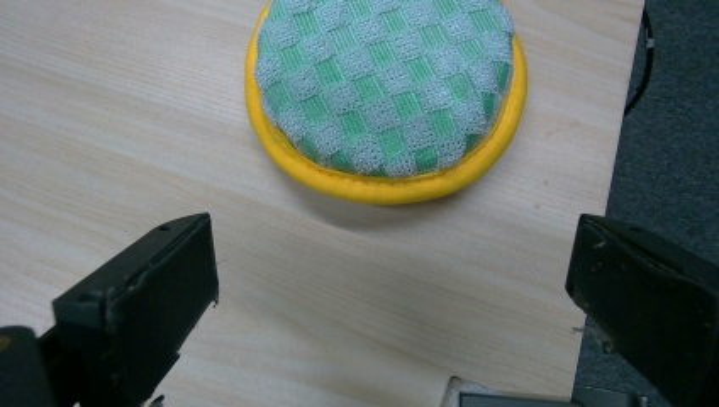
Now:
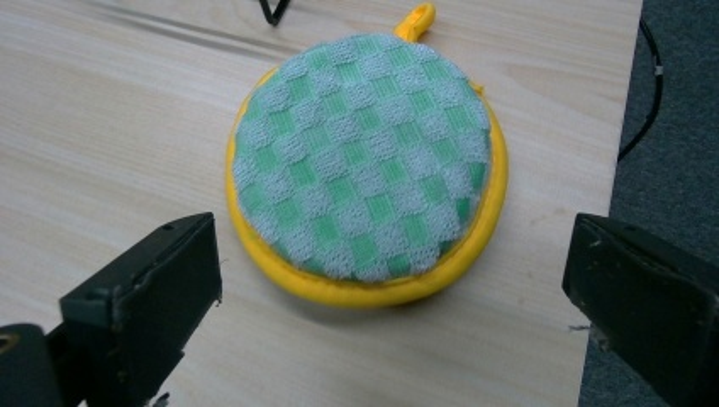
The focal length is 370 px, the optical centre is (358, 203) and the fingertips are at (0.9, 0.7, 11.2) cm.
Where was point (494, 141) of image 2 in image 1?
[515, 49]
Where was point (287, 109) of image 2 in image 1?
[311, 10]
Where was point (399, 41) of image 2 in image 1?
out of view
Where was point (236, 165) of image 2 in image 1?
[261, 64]
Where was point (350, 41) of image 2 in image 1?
out of view
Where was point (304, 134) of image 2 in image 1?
[329, 35]
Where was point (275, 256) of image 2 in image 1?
[300, 157]
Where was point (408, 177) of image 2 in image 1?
[434, 76]
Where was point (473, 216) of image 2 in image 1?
[497, 116]
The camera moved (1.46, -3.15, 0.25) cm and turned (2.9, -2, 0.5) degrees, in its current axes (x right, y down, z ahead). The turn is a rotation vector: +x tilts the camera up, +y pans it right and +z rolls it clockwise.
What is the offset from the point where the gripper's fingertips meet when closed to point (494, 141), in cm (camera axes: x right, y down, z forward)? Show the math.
In image 1: (515, 49)
Lens distortion: small
With the camera's turn undone = (515, 49) rotated by (-2.9, 2, -0.5) degrees = (526, 67)
Disparity in y = 67 - 141 = -74 px
Pixels from centre = 67 - 203 = -136 px
Depth = (focal length × move down - pixels from centre × move ahead) / disparity = (370 × (-3.15) - (-136) × 0.25) / (-74) = (-1165.5 - (-34)) / (-74) = -1131.5 / (-74) = 15.3 cm
Right of the camera = (x - centre x) × depth / focal length = (494 - 358) × 15.3 / 370 = 5.6 cm
Down from the camera = (y - centre y) × depth / focal length = (141 - 203) × 15.3 / 370 = -2.6 cm
Offset = (right, down, depth) - fingertips = (5.6, -2.6, 15.3) - (0.9, 0.7, 11.2) = (4.7, -3.3, 4.1) cm
Would closing now pinch that exact spot? no
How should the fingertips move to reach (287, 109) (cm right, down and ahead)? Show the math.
In image 1: (311, 10)
Lens distortion: small
With the camera's turn undone = (311, 10) rotated by (-2.9, 2, -0.5) degrees = (324, 34)
Disparity in y = 34 - 109 = -75 px
Pixels from centre = 34 - 203 = -169 px
Depth = (focal length × move down - pixels from centre × move ahead) / disparity = (370 × (-3.15) - (-169) × 0.25) / (-75) = (-1165.5 - (-42.25)) / (-75) = -1123.25 / (-75) = 15.0 cm
Right of the camera = (x - centre x) × depth / focal length = (287 - 358) × 15.0 / 370 = -2.9 cm
Down from the camera = (y - centre y) × depth / focal length = (109 - 203) × 15.0 / 370 = -3.8 cm
Offset = (right, down, depth) - fingertips = (-2.9, -3.8, 15.0) - (0.9, 0.7, 11.2) = (-3.8, -4.5, 3.8) cm
Would closing now pinch that exact spot? no
